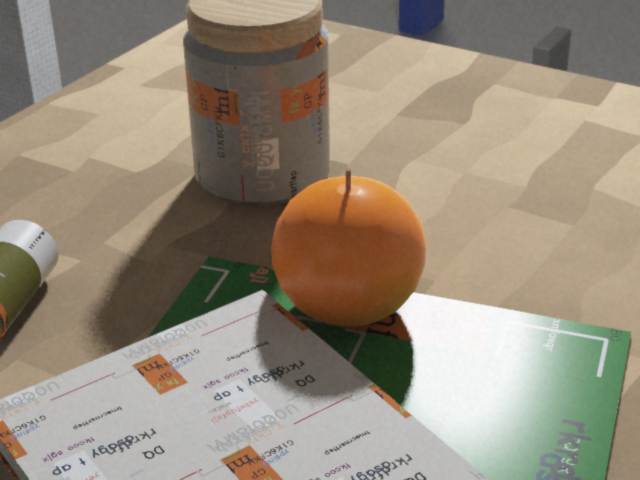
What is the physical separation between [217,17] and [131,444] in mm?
241

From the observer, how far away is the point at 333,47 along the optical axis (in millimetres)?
826

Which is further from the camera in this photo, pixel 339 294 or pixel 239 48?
pixel 239 48

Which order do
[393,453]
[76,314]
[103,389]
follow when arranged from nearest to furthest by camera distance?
1. [393,453]
2. [103,389]
3. [76,314]

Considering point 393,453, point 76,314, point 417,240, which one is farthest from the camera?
point 76,314

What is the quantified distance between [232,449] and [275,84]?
21.9cm

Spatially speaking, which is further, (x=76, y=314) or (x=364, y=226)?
(x=76, y=314)

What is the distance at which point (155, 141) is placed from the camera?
70.8 cm

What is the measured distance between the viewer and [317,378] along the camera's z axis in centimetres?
48.6

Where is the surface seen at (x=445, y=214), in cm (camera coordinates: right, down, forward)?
(6.9, -1.4, 63.0)

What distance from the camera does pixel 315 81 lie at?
612 millimetres

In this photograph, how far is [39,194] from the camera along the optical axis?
65.6 centimetres

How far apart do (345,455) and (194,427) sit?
63 millimetres

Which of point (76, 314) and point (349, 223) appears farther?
point (76, 314)

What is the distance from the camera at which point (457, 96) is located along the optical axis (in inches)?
29.71

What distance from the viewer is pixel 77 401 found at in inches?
18.73

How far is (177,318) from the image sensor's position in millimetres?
550

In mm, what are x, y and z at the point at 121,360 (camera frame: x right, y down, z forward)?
(-86, 52, 498)

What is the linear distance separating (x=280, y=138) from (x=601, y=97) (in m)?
0.249

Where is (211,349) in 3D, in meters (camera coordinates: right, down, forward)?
(-0.048, 0.048, 0.503)

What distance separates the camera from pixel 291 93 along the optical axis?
23.75 inches

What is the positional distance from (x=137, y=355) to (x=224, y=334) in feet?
0.130

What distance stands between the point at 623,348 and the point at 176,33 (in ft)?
1.498
